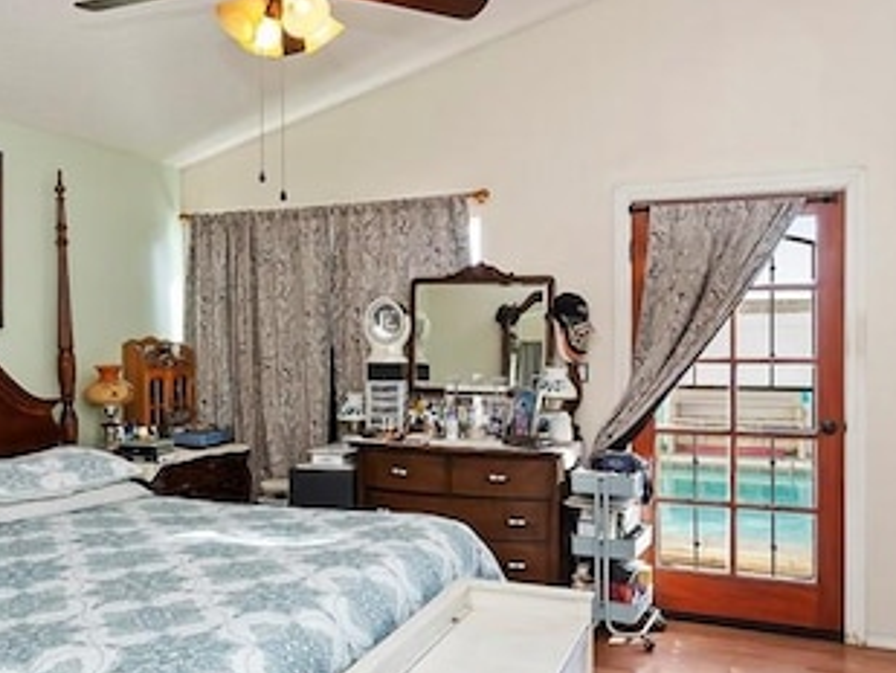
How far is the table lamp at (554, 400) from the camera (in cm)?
444.9
